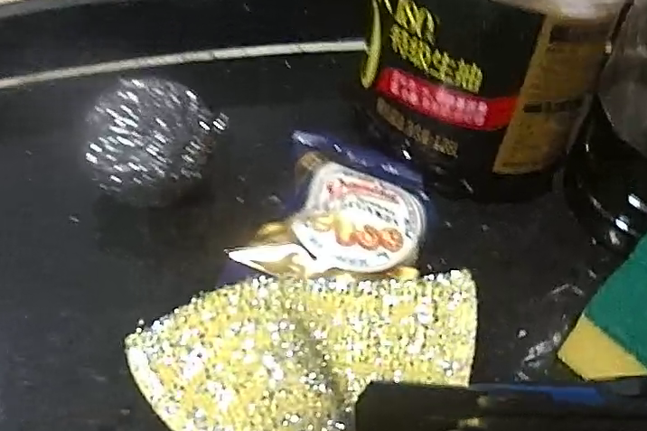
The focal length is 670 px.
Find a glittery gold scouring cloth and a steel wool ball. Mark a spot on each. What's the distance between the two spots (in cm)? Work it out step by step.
Glittery gold scouring cloth: pixel (304, 358), depth ~ 15.8 cm
Steel wool ball: pixel (148, 137), depth ~ 24.5 cm
Difference in the image plane ~ 9.4 cm
Depth difference = 24.5 - 15.8 = 8.7 cm
Total distance = sqrt(difference in the image plane**2 + depth difference**2) = sqrt(9.4**2 + 8.7**2) = 12.8 cm
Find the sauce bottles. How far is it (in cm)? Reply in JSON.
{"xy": [495, 42], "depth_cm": 22.3}
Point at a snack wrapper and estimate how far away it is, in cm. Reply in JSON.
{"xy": [351, 223], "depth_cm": 24.2}
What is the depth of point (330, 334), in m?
0.168
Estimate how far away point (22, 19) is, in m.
0.294
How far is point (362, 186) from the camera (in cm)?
25.5
